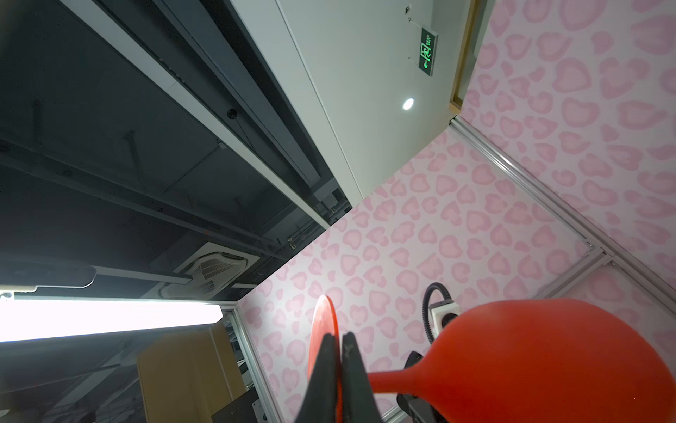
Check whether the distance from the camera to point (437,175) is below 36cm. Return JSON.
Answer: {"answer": false}
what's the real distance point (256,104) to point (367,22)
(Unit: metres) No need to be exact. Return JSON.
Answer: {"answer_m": 1.09}
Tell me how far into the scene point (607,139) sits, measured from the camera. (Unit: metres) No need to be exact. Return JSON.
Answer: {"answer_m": 0.50}
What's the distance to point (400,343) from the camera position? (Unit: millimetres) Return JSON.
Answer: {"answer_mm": 722}
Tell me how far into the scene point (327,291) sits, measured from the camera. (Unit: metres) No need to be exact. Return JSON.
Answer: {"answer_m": 0.83}
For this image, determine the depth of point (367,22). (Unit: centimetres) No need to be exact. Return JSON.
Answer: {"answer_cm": 164}
